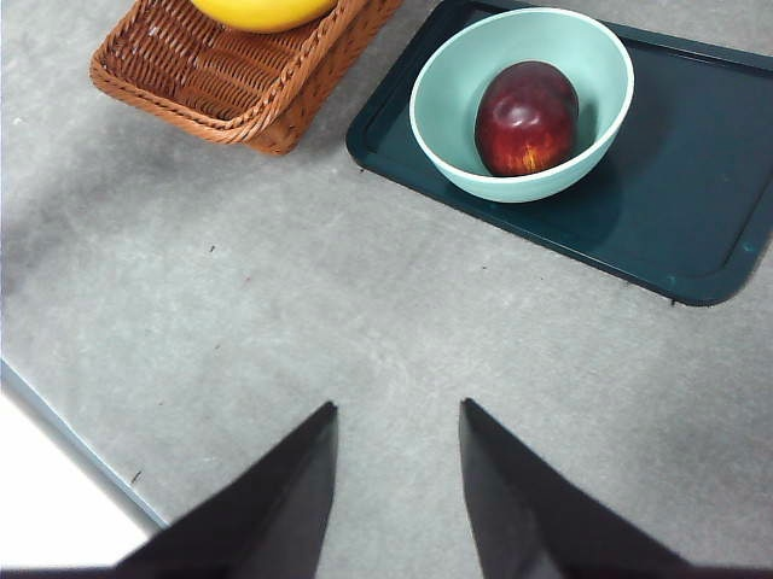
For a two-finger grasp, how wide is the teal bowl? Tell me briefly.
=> Approximately 118 mm.
